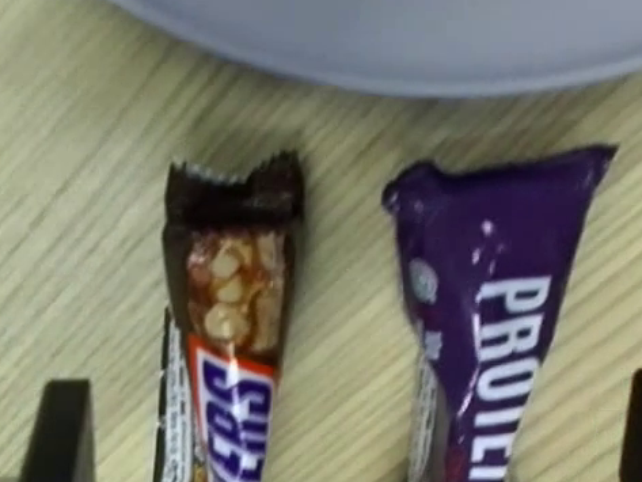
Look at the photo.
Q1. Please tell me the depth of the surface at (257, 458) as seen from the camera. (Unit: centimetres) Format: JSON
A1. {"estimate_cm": 23.0}

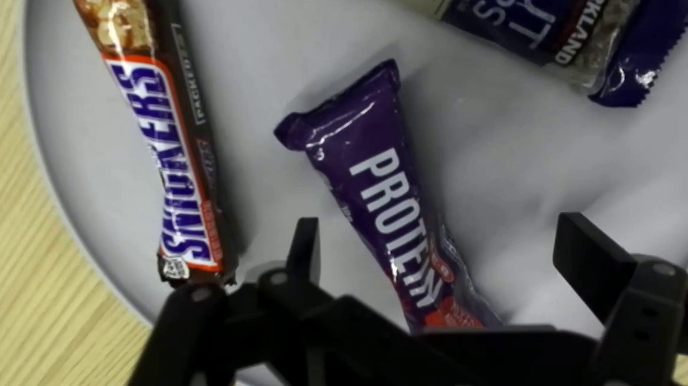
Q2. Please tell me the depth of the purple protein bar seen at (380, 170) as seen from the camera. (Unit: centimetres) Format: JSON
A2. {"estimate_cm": 15.1}

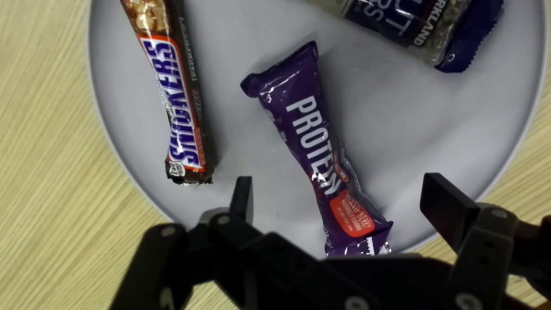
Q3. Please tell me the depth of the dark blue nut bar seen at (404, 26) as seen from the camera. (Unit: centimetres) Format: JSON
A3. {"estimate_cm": 16.3}

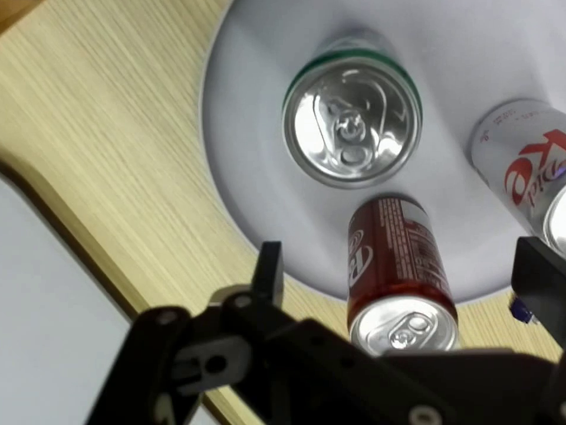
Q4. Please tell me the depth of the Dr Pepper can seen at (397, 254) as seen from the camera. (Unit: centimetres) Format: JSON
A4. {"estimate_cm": 22.8}

